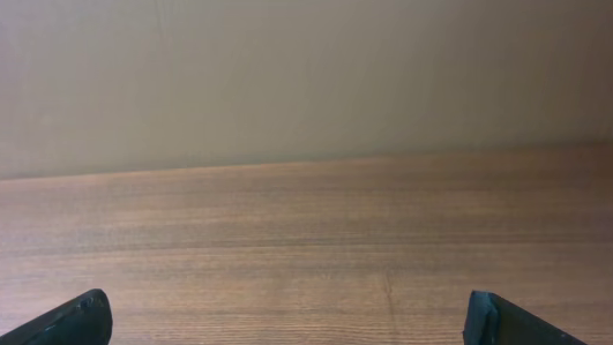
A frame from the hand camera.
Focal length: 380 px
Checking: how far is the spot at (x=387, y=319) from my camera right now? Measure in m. I'd say 0.32 metres.
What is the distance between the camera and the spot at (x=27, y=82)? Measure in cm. Roughly 58 centimetres from the viewpoint.
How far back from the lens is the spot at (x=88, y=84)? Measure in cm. Somewhere near 59 centimetres.
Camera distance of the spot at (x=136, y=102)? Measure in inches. Close to 24 inches.
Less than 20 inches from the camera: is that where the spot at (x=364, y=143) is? No.
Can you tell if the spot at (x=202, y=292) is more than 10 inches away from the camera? Yes.
